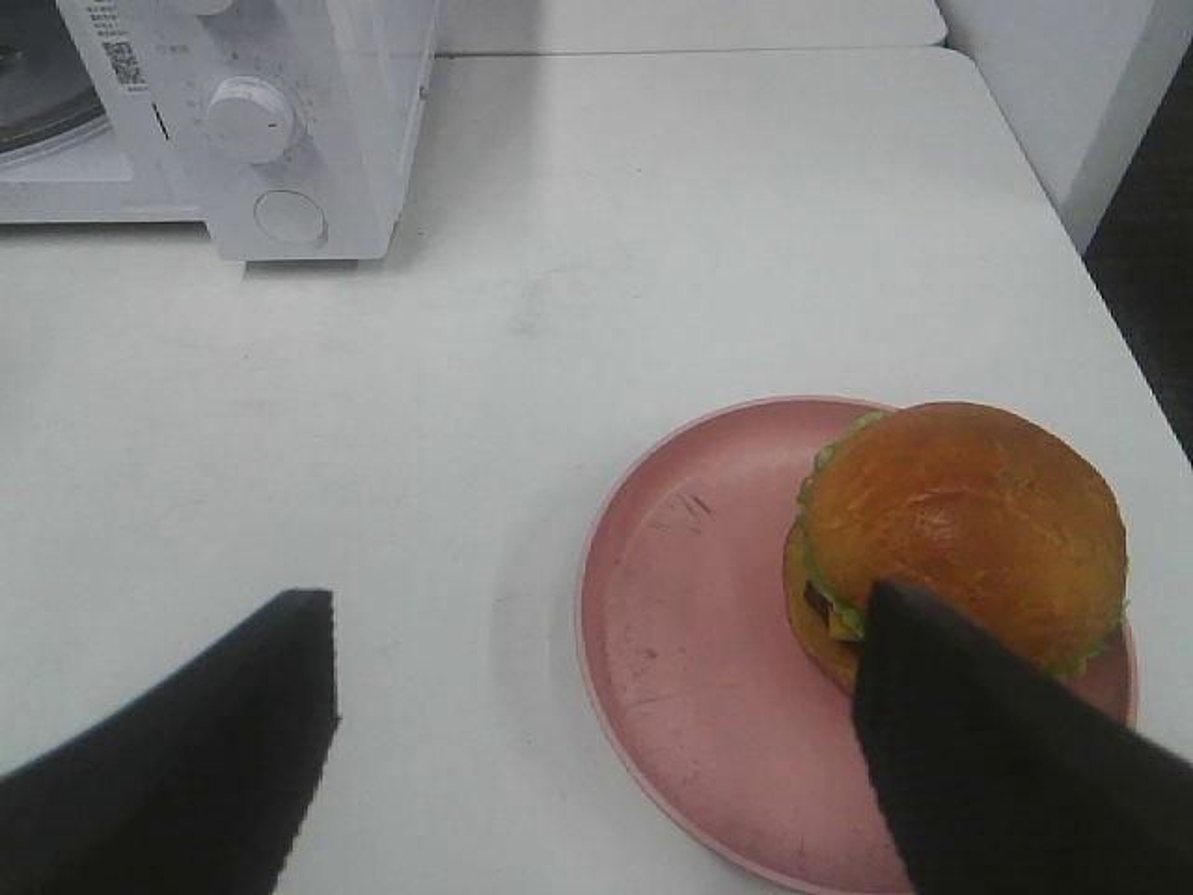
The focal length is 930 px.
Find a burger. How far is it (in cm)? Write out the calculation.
Pixel: (960, 532)
Edge pixels: (788, 549), (1127, 535)
Size in the image = √((1127 − 788)² + (549 − 535)²) = 339 px
True size ≈ 11.7 cm
Distance from the camera = focal length × true size ÷ size in the image = 930 × 11.7 ÷ 339 = 32.1 cm
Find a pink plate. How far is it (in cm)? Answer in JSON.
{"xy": [690, 634], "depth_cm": 37.8}
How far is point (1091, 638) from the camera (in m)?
0.296
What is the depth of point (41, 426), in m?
0.463
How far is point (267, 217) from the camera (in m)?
0.494
